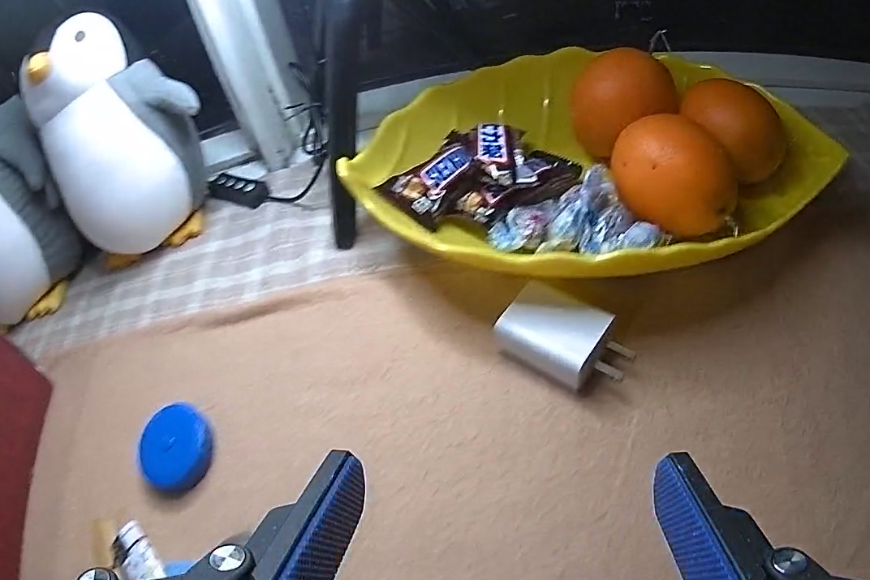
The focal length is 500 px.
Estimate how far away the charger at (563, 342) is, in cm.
23.5
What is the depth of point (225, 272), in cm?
30.9
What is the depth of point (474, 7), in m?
0.350
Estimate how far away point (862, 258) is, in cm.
26.5
